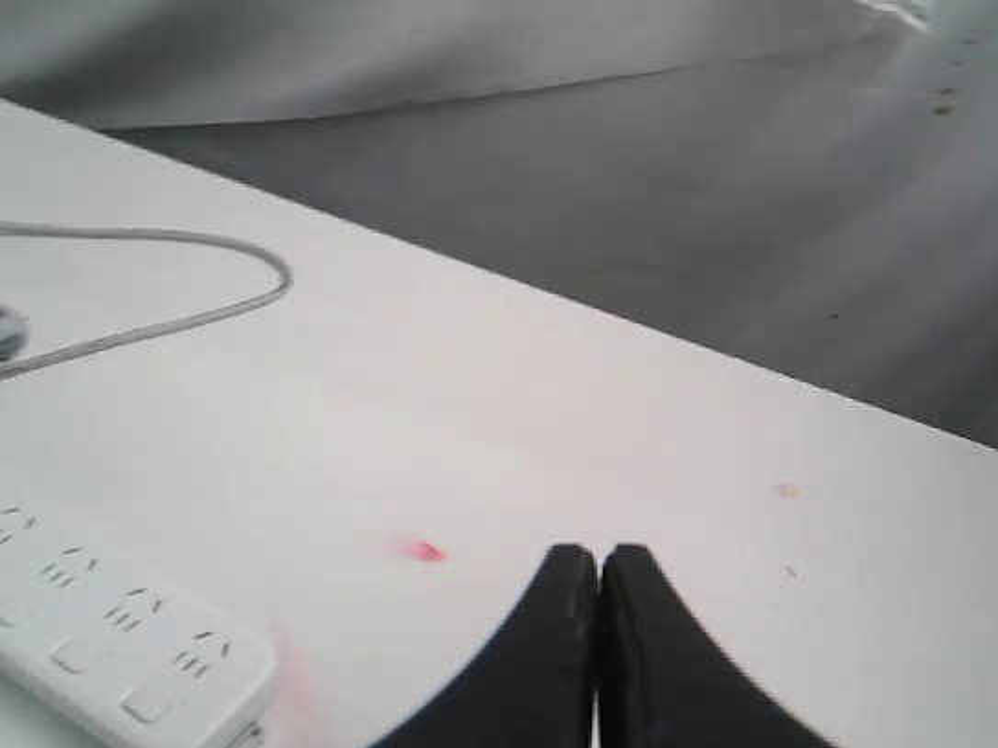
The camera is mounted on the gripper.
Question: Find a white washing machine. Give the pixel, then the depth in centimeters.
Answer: I'd need a view that shows the white washing machine, and this one doesn't.

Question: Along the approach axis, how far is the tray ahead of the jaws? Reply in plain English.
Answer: I can't see the tray here.

